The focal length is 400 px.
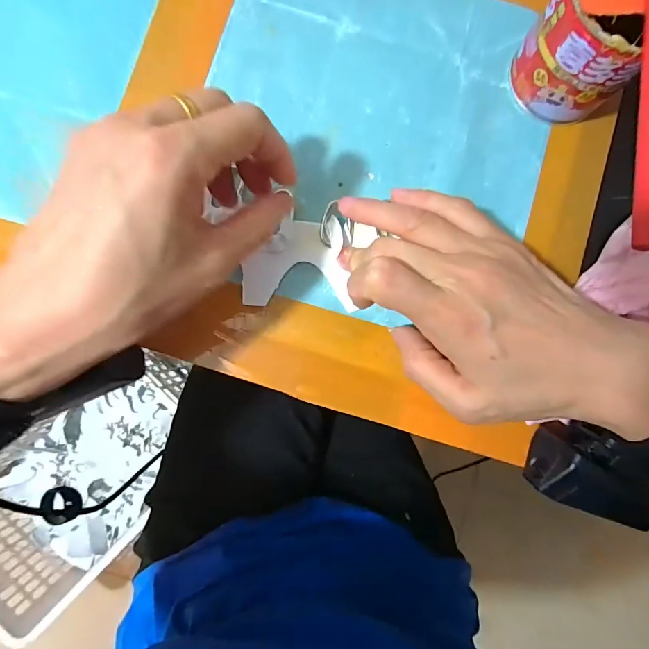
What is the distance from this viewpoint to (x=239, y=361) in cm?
24.0

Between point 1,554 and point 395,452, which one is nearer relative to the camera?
point 395,452

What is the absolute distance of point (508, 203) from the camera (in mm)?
245

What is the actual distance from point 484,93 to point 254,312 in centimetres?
20.6

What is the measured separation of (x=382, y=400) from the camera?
0.783 ft

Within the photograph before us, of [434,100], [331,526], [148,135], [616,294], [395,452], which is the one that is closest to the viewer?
[148,135]

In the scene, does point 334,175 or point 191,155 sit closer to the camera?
point 191,155

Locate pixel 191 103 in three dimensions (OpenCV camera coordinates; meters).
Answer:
(-0.054, -0.091, 0.161)

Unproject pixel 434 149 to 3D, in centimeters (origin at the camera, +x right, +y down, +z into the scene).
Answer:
(7.1, -11.2, 24.3)

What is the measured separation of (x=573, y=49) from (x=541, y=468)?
22.3 centimetres

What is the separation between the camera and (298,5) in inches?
9.77

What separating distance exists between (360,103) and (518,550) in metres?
1.180

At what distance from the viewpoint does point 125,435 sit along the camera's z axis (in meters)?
0.875

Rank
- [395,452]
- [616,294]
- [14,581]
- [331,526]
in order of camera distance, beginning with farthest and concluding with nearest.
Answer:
[14,581] > [395,452] > [331,526] > [616,294]

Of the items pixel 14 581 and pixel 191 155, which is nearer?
pixel 191 155

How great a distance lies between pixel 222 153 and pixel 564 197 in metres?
0.218

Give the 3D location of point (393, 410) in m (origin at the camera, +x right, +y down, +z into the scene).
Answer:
(0.042, 0.050, 0.238)

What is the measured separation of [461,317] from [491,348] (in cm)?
2.0

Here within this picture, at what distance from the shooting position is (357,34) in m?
0.245

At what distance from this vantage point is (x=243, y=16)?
0.816ft

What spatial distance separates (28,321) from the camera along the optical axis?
0.476 ft

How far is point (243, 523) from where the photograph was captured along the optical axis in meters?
0.387

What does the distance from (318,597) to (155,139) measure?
30.3 centimetres
